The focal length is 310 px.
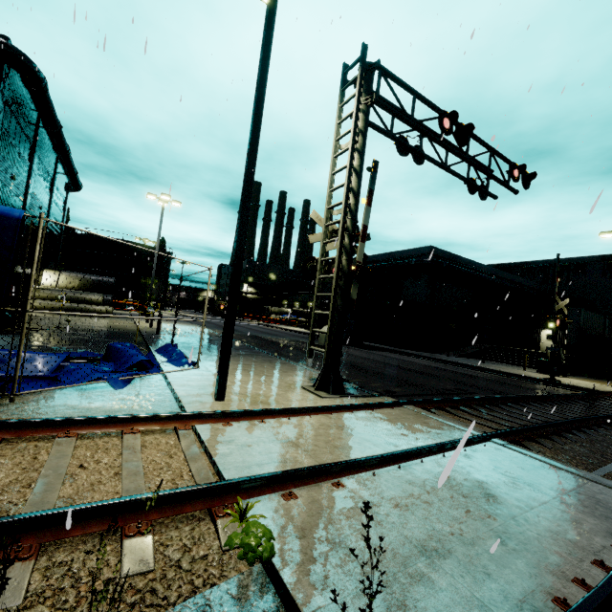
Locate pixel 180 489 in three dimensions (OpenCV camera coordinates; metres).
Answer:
(-1.15, 1.68, 2.80)

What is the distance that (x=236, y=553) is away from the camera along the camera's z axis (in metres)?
2.53

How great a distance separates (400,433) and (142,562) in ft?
14.6

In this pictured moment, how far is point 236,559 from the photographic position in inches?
97.3

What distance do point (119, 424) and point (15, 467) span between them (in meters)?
1.17

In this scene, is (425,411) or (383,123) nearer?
(425,411)

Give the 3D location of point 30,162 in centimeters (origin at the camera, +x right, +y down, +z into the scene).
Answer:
(-2085, -1088, 2312)

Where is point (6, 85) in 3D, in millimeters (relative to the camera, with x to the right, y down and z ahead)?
(-16731, -12302, 17078)

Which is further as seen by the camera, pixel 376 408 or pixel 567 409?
pixel 567 409

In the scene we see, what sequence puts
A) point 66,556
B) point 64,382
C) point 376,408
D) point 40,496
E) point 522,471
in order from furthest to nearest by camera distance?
point 376,408, point 64,382, point 522,471, point 40,496, point 66,556

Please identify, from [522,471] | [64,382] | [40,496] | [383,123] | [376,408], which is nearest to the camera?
[40,496]

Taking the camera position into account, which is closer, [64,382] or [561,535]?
[561,535]

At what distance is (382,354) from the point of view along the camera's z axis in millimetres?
25172

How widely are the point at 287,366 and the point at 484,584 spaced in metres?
9.31

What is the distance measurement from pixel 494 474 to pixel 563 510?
0.81 meters

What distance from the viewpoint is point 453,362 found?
23.1 m

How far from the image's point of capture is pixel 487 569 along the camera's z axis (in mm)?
2529

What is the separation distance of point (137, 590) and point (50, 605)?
1.58 feet

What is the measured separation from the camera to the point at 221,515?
2.76 meters

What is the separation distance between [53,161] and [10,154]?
472 inches

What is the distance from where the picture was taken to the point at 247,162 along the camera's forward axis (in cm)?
636

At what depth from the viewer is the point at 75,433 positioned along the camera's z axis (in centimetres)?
394

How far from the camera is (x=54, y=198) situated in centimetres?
3077
